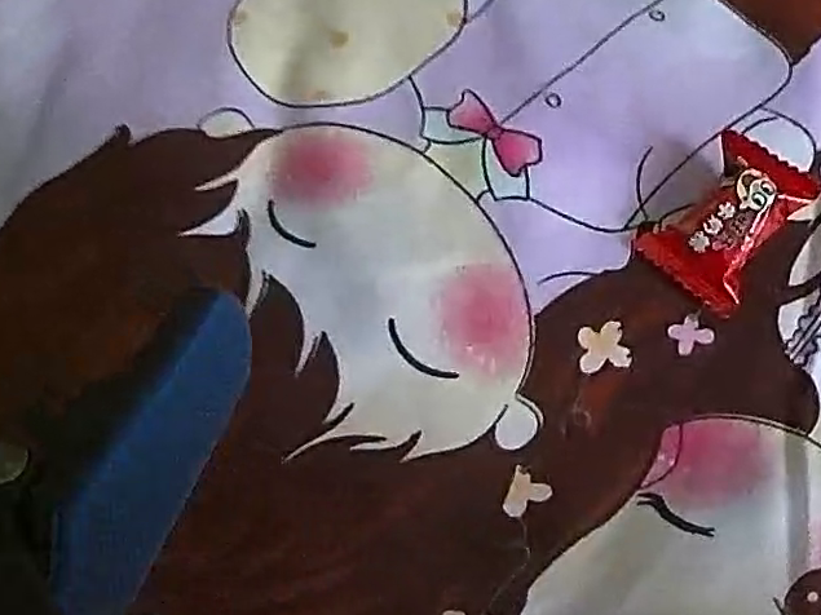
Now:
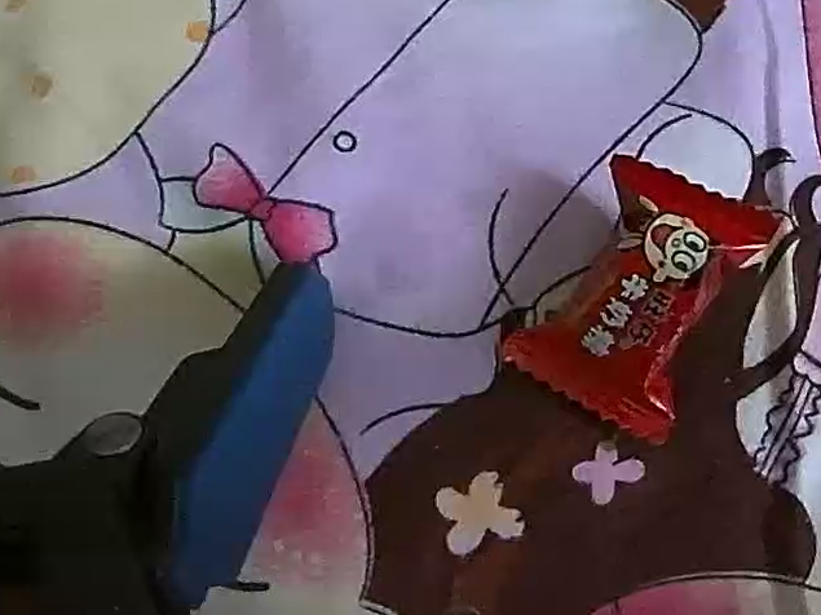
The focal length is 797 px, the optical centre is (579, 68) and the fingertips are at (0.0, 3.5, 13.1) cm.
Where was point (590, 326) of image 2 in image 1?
[695, 232]
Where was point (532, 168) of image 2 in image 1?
[670, 136]
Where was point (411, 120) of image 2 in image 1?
[597, 93]
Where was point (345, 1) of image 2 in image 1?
[558, 13]
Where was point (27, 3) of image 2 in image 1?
out of view
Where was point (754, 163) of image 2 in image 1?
[815, 154]
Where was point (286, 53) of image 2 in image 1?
[516, 40]
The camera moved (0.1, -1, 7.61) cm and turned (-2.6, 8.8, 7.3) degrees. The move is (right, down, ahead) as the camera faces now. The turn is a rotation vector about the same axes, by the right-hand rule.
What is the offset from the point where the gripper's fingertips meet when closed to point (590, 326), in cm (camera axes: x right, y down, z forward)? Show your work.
Same point in image 1: (695, 232)
Lens distortion: small
Corrected for the turn = (695, 232) rotated by (2.6, -8.8, -7.3) degrees = (589, 185)
Shift in y = 185 - 326 = -141 px
Pixels from centre = 185 - 68 = 117 px
Depth = (focal length × move down - pixels from centre × move ahead) / shift = (797 × (-1) - 117 × 7.61) / (-141) = (-797 - 890.37) / (-141) = -1687.37 / (-141) = 12.0 cm
Right of the camera = (x - centre x) × depth / focal length = (590 - 579) × 12.0 / 797 = 0.2 cm
Down from the camera = (y - centre y) × depth / focal length = (326 - 68) × 12.0 / 797 = 3.9 cm
From the fingertips = (right, down, depth) - fingertips = (0.2, 3.9, 12.0) - (0.0, 3.5, 13.1) = (0.2, 0.4, -1.1) cm
Would the fingertips close on that exact spot? yes
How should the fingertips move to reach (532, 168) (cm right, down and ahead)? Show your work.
Same point in image 1: (670, 136)
Lens distortion: small
Corrected for the turn = (670, 136) rotated by (2.6, -8.8, -7.3) degrees = (553, 95)
Shift in y = 95 - 168 = -73 px
Pixels from centre = 95 - 68 = 27 px
Depth = (focal length × move down - pixels from centre × move ahead) / shift = (797 × (-1) - 27 × 7.61) / (-73) = (-797 - 205.47) / (-73) = -1002.47 / (-73) = 13.7 cm
Right of the camera = (x - centre x) × depth / focal length = (532 - 579) × 13.7 / 797 = -0.8 cm
Down from the camera = (y - centre y) × depth / focal length = (168 - 68) × 13.7 / 797 = 1.7 cm
From the fingertips = (right, down, depth) - fingertips = (-0.8, 1.7, 13.7) - (0.0, 3.5, 13.1) = (-0.8, -1.8, 0.6) cm
Would the fingertips close on that exact spot? maybe
